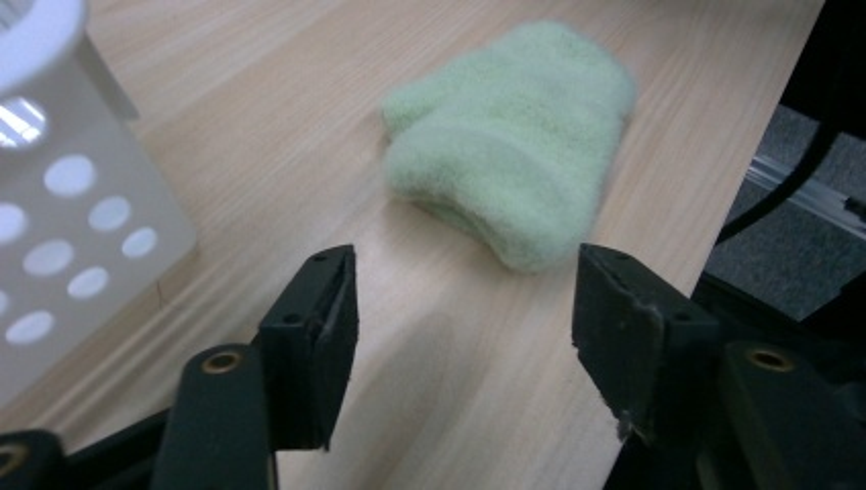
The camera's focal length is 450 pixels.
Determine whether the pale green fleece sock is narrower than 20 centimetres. yes
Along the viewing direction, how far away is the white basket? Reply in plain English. From the viewpoint of this photo, the white basket is 10 centimetres away.
